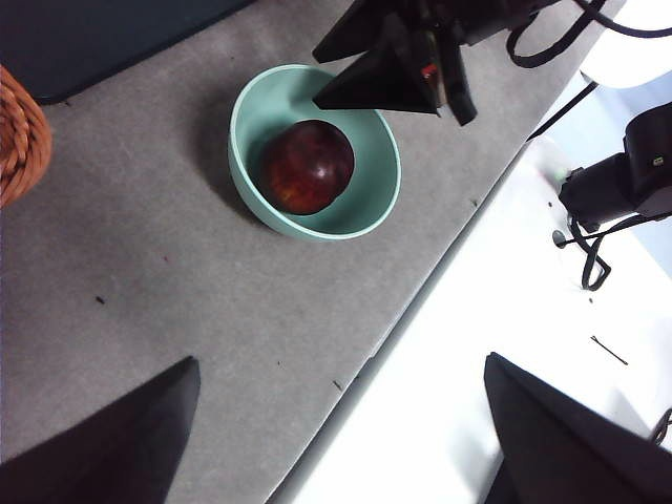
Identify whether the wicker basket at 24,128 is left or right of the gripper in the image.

Left, judging by the image.

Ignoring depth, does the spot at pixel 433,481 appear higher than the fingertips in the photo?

No.

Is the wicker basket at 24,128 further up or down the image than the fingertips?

The wicker basket at 24,128 is further up in the image.

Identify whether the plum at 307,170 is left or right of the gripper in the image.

Left, judging by the image.

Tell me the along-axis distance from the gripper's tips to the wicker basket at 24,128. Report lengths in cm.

12 centimetres from the fingertips.

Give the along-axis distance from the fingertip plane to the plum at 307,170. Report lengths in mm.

Roughly 195 millimetres ahead of the tips.

